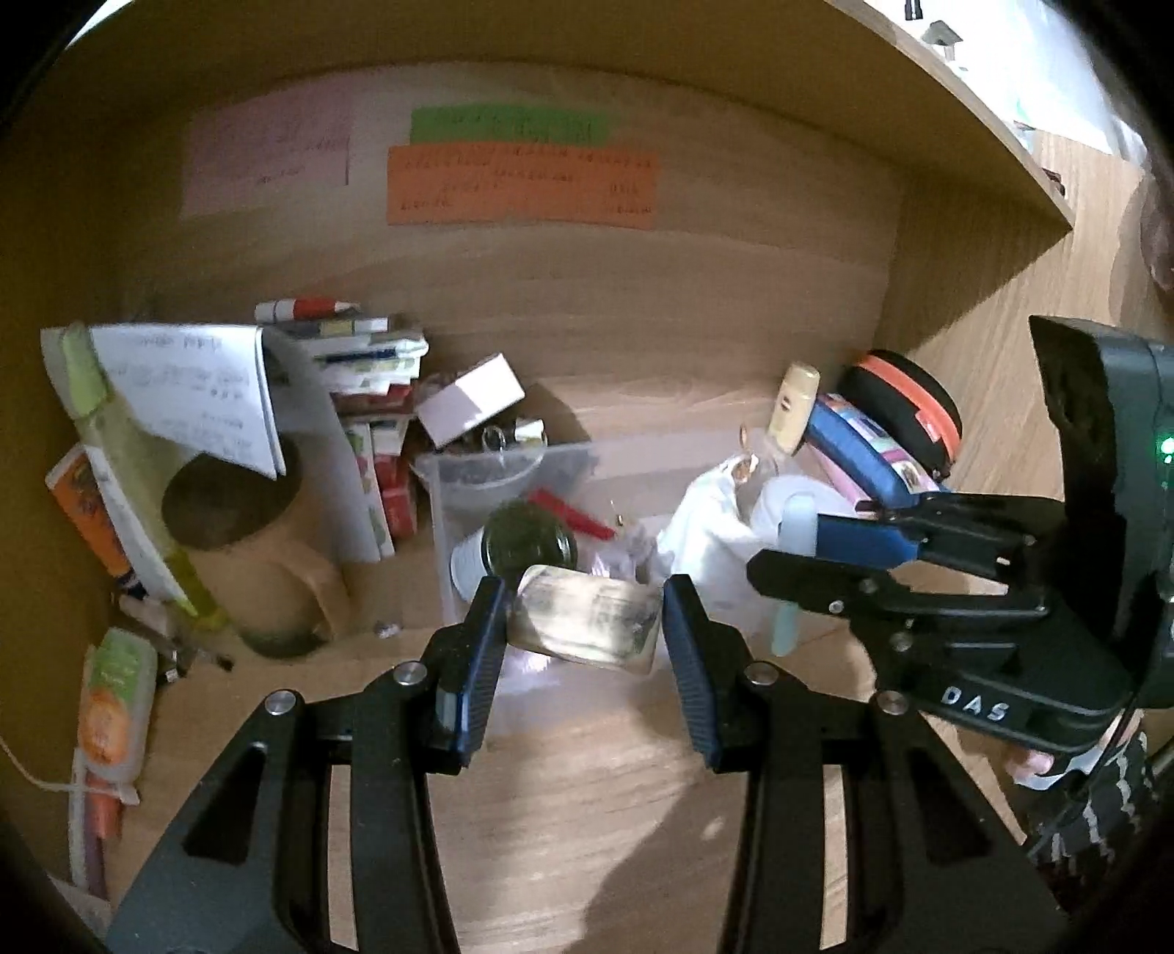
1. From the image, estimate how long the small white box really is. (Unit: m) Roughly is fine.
0.07 meters.
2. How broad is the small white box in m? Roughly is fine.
0.03 meters.
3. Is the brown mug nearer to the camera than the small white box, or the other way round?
The brown mug.
